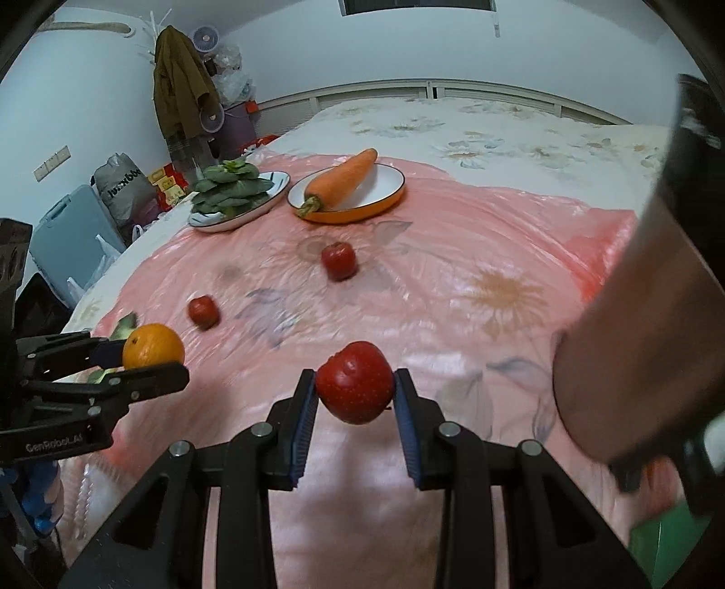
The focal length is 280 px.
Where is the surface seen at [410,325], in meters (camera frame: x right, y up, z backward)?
(0.044, -0.016, -0.217)

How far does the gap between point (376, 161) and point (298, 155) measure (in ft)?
0.664

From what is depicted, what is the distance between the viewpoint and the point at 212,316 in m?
0.251

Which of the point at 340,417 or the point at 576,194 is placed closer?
the point at 340,417

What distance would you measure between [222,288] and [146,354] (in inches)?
6.50

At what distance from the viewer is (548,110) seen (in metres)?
1.068

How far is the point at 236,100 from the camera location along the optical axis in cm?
149.2

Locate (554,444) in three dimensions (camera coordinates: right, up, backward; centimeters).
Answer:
(14.0, -9.8, -13.9)

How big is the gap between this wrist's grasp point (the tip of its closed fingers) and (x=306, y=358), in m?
0.091

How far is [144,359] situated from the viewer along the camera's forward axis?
0.409ft

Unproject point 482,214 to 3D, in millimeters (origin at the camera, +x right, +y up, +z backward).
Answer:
(153, 107, -298)

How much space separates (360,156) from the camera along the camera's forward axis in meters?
0.394

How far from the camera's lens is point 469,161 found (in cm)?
42.1

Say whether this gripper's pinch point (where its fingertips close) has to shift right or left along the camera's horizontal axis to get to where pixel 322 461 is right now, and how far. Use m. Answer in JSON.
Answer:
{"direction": "left", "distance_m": 0.021}

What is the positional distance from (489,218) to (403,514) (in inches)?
12.03

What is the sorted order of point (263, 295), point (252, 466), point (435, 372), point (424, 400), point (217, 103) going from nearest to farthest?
point (252, 466), point (424, 400), point (435, 372), point (263, 295), point (217, 103)

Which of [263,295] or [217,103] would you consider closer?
[263,295]

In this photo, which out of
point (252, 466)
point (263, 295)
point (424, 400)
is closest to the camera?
point (252, 466)

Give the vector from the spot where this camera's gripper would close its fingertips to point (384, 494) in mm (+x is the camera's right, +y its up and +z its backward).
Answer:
(16, -74, -5)

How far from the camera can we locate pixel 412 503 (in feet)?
0.420

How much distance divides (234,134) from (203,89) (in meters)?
0.574

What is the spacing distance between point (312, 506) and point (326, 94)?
6.854ft

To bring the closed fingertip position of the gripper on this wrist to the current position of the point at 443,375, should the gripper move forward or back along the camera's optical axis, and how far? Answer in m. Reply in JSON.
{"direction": "forward", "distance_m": 0.054}

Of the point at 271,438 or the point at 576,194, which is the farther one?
the point at 576,194

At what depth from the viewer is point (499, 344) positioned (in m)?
0.193

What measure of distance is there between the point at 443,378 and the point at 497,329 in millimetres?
64

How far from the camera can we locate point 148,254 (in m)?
0.403
